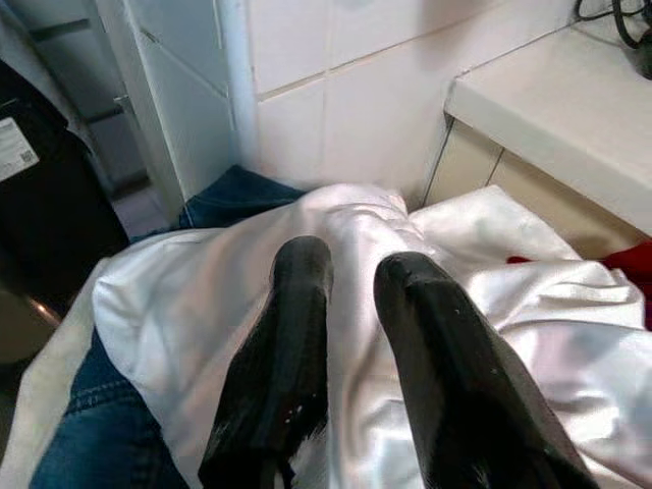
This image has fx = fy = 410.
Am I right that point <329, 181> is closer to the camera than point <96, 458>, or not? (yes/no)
No
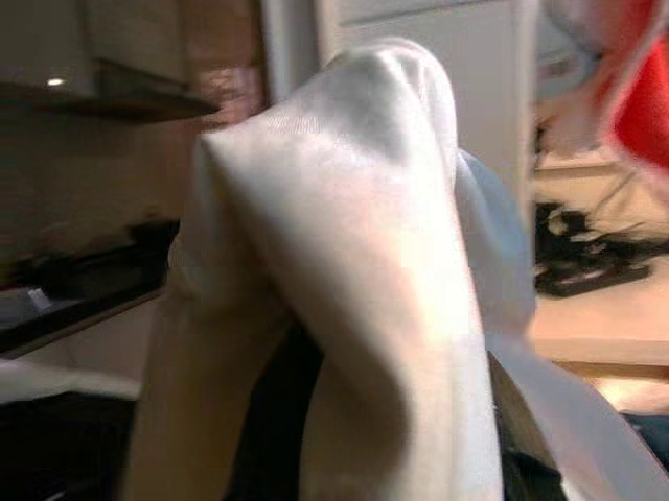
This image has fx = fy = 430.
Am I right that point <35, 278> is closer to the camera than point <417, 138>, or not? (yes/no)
No
